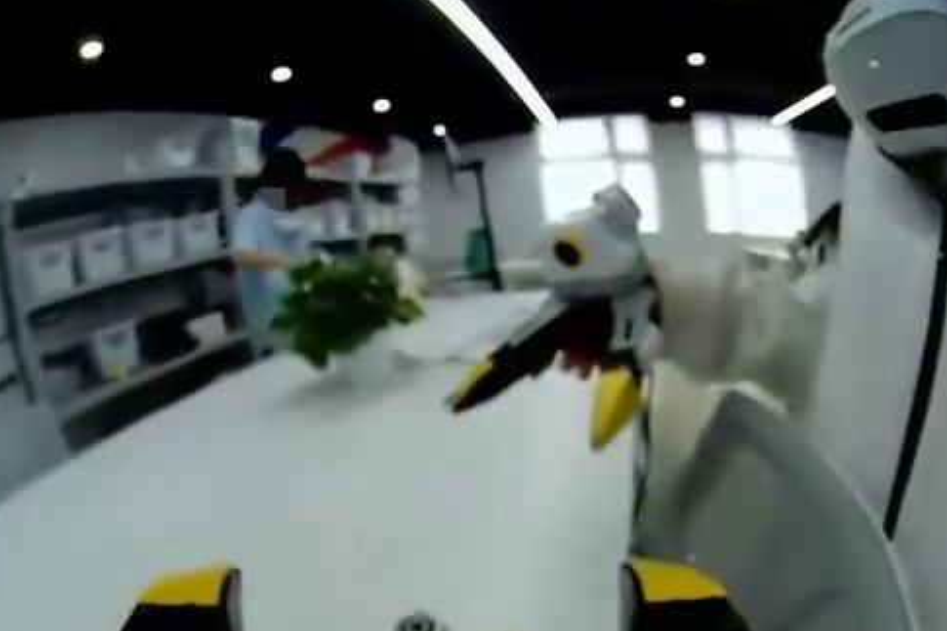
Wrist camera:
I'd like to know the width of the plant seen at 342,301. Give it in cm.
approximately 29.3 cm
